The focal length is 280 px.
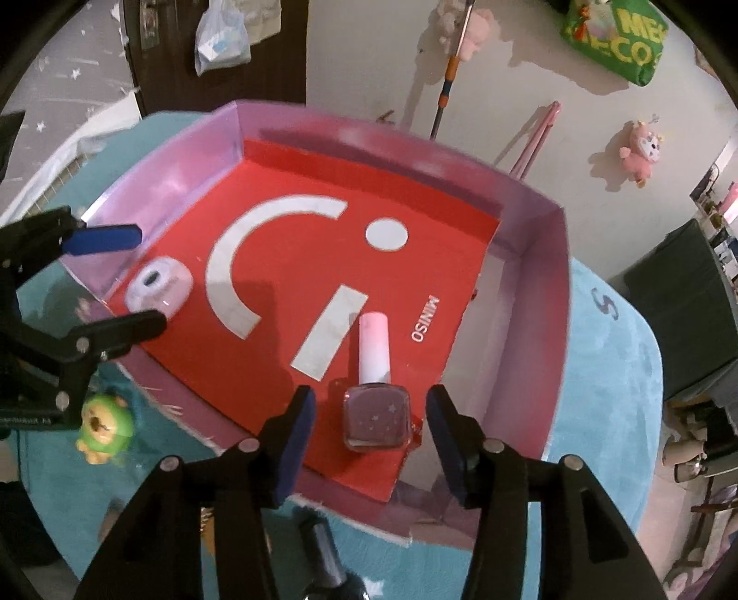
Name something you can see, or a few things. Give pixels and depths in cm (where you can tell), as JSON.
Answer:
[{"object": "red-floored pink tray", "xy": [544, 295], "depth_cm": 15.2}, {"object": "pink-capped glass nail-polish bottle", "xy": [376, 392]}]

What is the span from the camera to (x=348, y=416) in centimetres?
13.9

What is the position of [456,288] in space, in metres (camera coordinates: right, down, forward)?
(0.062, -0.022, 0.195)

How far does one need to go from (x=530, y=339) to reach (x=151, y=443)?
0.250 metres

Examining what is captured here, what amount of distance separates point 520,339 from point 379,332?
0.090 meters

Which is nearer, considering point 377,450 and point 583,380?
point 377,450

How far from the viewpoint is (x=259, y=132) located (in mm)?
221

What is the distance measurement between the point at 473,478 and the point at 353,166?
234 mm

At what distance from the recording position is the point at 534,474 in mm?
66

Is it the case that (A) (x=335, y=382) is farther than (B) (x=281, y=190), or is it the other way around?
(B) (x=281, y=190)

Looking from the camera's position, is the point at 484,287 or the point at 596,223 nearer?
the point at 484,287

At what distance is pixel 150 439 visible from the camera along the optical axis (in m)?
0.134

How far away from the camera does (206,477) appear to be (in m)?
0.063

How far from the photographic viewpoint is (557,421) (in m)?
0.163

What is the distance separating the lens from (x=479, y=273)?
0.661 feet

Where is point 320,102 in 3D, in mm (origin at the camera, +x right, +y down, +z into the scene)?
(-237, -1046, 1050)

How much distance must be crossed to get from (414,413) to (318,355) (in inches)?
2.63

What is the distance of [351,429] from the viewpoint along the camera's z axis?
13.5 centimetres
